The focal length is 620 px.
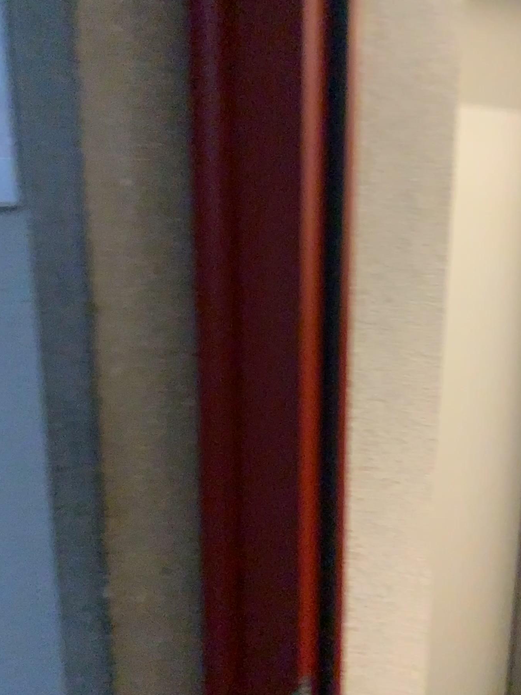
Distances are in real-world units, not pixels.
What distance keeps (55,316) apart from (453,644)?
1.59 metres

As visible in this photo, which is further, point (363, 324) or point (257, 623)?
point (363, 324)

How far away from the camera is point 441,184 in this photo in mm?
722

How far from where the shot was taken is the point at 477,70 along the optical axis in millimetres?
1402

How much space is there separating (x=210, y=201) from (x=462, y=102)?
1.10m

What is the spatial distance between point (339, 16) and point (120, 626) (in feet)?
1.71

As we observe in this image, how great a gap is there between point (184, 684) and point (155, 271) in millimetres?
351

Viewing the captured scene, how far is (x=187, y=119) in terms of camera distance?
1.50 feet

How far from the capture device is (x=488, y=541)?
1758 mm

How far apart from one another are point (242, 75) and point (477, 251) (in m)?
1.20

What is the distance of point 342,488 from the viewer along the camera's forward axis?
0.53 meters

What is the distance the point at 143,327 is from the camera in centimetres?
46

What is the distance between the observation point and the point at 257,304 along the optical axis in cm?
49

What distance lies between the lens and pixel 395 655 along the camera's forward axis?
0.78 m

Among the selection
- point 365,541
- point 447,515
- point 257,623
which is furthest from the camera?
point 447,515

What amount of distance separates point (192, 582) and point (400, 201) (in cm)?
43

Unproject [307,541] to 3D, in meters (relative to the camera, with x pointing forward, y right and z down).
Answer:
(0.54, 0.04, 0.17)

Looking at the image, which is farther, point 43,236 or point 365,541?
point 365,541

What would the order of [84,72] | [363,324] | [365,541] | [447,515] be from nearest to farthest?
[84,72]
[363,324]
[365,541]
[447,515]

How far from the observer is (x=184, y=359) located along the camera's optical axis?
0.49m

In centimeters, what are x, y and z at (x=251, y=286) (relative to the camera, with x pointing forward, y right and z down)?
(49, -1, -5)

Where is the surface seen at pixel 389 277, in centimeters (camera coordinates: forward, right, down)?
(66, 14, -7)

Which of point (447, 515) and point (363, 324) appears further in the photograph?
point (447, 515)
